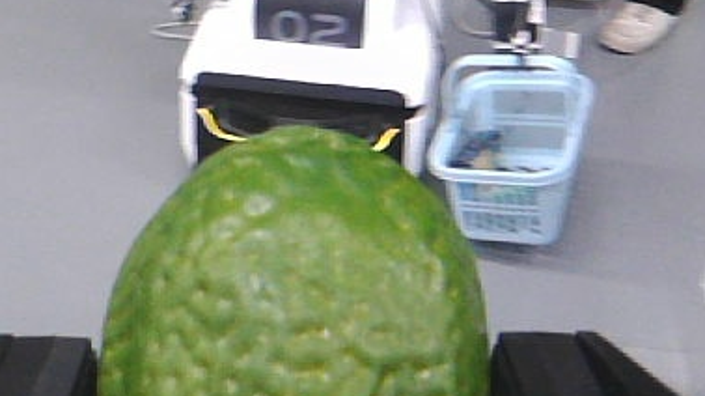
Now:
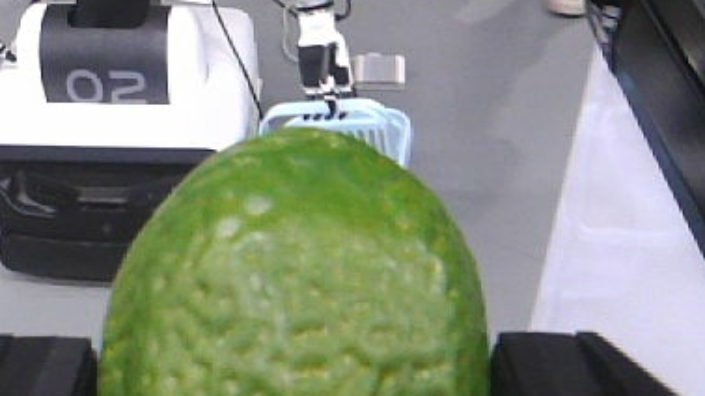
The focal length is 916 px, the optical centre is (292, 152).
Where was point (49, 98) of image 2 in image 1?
[256, 34]
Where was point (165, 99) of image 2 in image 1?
[358, 44]
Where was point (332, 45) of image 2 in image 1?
[527, 3]
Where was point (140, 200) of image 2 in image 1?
hidden
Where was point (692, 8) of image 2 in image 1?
out of view
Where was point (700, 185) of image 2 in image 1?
out of view
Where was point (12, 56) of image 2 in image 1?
out of view
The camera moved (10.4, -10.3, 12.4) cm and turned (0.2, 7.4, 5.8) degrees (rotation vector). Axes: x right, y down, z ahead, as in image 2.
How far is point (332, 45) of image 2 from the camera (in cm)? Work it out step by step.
Same point in image 1: (527, 3)
Lens distortion: small
Without the rotation = (527, 3) rotated by (-0.2, -7.4, -5.8) degrees = (389, -7)
Parallax in x = 389 - 332 = 57 px
Pixels from centre = 389 - 292 = 97 px
Depth = (focal length * move right - pixels from centre * move ahead) / parallax = (916 * 10.4 - 97 * 12.4) / 57 = (9526.4 - 1202.8) / 57 = 8323.6 / 57 = 146.0 cm
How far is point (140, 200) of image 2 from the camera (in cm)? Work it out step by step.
Same point in image 1: hidden, so can't triangulate
Estimated depth: about 153.9 cm
